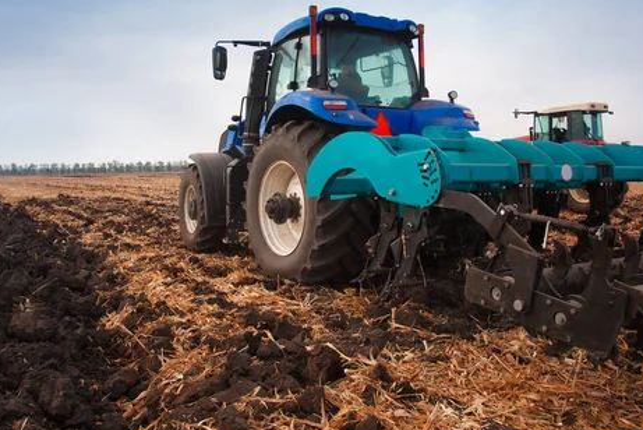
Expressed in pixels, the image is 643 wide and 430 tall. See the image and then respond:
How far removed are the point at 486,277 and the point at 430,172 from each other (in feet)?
2.45

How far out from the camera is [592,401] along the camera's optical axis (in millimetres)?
2657

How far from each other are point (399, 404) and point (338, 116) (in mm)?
2394

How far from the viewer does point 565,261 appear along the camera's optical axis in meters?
2.78

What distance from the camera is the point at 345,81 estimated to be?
528 centimetres

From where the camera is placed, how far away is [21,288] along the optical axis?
190 inches

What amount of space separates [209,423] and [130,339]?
1441 mm

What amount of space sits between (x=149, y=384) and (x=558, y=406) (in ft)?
6.60

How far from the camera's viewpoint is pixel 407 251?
368 cm

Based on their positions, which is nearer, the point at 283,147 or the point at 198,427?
the point at 198,427

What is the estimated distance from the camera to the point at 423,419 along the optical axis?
249 cm

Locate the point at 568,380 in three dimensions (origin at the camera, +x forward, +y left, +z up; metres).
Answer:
(2.85, -1.18, -0.79)

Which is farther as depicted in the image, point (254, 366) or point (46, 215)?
point (46, 215)

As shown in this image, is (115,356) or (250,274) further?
(250,274)

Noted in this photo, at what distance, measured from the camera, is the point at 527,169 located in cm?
405

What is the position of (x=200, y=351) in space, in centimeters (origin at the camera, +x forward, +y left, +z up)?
(342, 72, -80)

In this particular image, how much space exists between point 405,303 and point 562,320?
1.44m

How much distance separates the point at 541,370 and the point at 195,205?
5140 millimetres

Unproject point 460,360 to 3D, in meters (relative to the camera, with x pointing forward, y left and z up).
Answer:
(3.08, -0.73, -0.76)

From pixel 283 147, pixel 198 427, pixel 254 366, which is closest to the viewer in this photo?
pixel 198 427

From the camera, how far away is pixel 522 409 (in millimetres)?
2579

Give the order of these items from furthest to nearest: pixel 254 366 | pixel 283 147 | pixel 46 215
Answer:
pixel 46 215 > pixel 283 147 > pixel 254 366

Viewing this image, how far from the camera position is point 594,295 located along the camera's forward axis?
2430mm
